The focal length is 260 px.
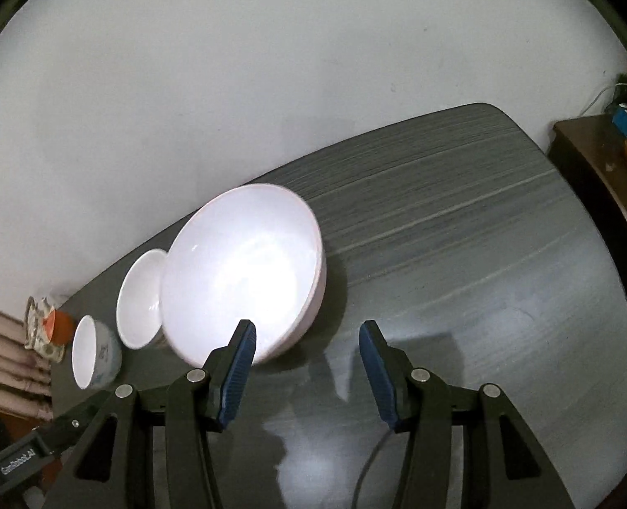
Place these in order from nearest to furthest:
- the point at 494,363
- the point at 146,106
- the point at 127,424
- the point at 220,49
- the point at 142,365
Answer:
the point at 127,424 < the point at 494,363 < the point at 220,49 < the point at 146,106 < the point at 142,365

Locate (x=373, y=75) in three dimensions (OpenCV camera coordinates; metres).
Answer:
(0.070, -0.205, 0.235)

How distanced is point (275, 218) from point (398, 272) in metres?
0.115

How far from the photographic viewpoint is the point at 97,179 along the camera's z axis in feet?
0.803

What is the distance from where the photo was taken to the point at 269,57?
7.84 inches

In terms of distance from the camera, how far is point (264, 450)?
179 millimetres

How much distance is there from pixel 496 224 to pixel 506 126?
17.5cm

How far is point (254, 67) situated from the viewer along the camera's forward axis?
204 millimetres

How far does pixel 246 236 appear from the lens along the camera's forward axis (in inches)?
8.87

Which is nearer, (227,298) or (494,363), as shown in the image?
(494,363)

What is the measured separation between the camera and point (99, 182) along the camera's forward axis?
25.0 cm

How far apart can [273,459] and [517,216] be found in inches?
12.91

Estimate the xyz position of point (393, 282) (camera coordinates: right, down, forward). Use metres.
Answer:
(0.069, 0.024, 0.212)

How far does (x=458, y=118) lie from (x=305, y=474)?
434mm

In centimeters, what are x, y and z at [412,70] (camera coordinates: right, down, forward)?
(12.0, -22.1, 23.0)

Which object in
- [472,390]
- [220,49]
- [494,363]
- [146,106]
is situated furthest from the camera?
[146,106]

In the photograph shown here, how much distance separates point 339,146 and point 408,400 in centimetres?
29.8

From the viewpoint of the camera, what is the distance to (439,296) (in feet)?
0.636

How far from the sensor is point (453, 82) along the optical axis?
245 millimetres

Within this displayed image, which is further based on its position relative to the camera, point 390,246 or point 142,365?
point 142,365

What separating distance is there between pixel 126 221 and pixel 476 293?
462mm

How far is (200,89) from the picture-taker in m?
0.208

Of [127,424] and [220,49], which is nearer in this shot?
[127,424]
